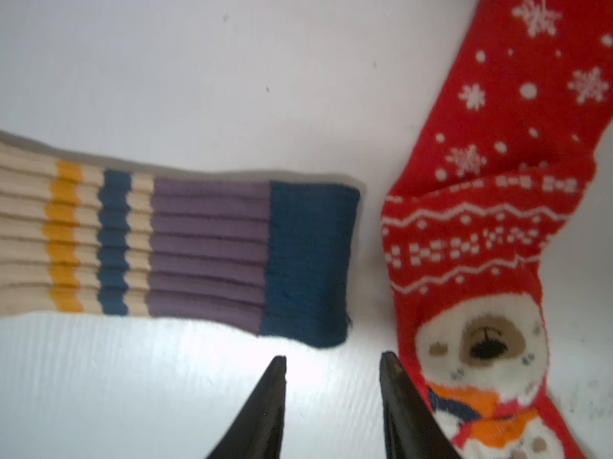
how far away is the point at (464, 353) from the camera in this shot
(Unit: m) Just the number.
0.111
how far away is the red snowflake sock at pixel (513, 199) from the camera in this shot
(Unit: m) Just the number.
0.111
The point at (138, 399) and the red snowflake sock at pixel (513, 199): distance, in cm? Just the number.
20.5
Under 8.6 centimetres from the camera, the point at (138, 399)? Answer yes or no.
no
